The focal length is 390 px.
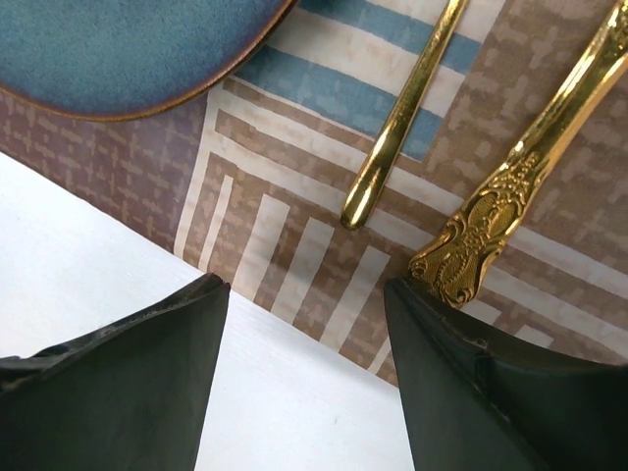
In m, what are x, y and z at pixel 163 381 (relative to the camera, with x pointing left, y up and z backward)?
(0.033, -0.034, -0.087)

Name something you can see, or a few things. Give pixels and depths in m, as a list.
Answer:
- ornate handle [491, 216]: 0.124 m
- plain handle [392, 147]: 0.128 m

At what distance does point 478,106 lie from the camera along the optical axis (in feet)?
0.377

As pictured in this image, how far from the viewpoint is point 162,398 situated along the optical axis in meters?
0.086

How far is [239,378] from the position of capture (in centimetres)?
21.0

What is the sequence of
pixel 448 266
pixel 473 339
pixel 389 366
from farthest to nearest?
pixel 389 366, pixel 448 266, pixel 473 339

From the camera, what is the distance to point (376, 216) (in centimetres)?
14.2

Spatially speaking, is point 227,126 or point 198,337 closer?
point 198,337

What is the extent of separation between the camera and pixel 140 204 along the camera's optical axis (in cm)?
17.8

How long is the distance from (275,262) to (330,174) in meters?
0.048

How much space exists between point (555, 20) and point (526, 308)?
9.1 cm

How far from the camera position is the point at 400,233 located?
0.141 metres

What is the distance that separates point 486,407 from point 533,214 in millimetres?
80

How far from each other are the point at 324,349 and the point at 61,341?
203mm

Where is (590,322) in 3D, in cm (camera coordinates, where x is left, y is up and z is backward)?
(-9.4, -3.0, -12.9)

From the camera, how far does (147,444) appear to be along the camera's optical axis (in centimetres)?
7.9

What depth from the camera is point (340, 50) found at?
0.400 ft

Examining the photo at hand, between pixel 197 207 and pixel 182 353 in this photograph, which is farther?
pixel 197 207
